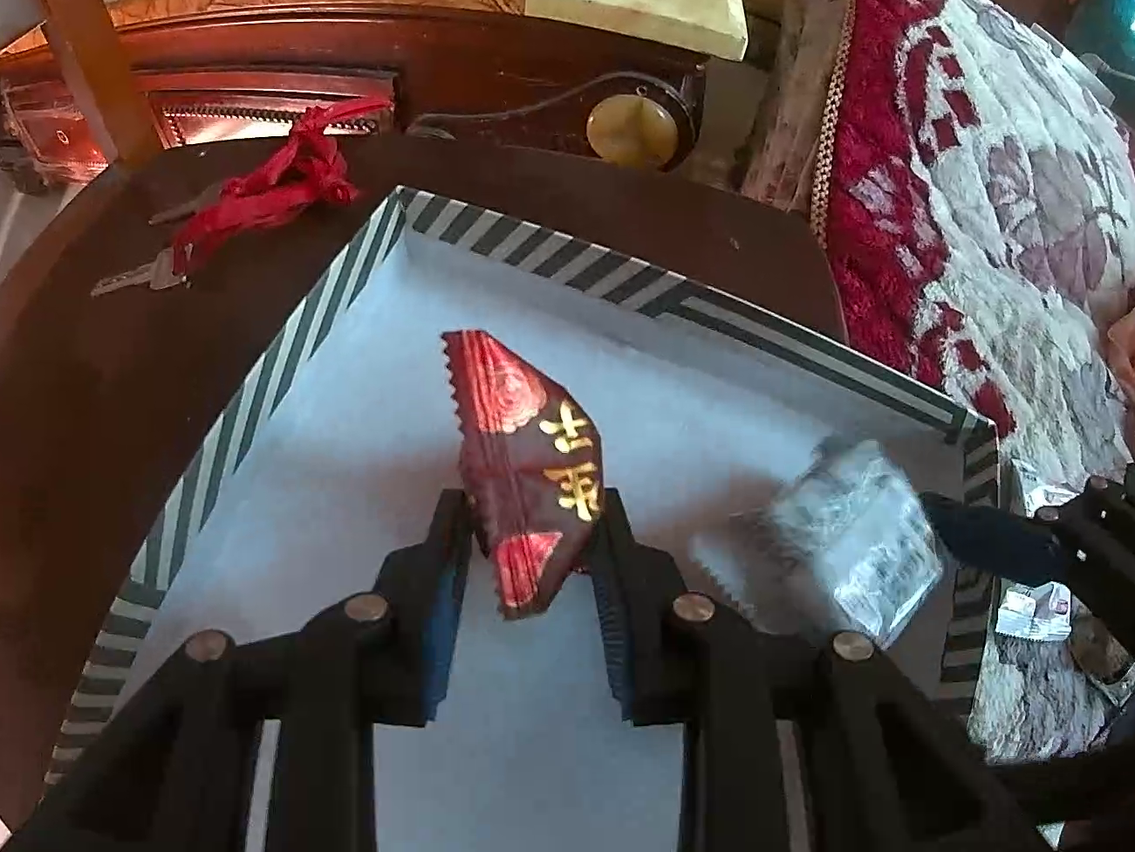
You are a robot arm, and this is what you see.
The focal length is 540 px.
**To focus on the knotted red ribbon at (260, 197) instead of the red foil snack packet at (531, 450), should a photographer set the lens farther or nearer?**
farther

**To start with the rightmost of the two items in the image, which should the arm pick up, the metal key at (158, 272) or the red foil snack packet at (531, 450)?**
the red foil snack packet

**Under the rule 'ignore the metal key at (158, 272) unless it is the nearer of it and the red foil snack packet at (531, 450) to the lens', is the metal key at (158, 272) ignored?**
yes

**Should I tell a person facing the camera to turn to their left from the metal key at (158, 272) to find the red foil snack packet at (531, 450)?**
yes

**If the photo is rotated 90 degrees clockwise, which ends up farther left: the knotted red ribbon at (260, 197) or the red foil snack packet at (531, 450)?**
the red foil snack packet

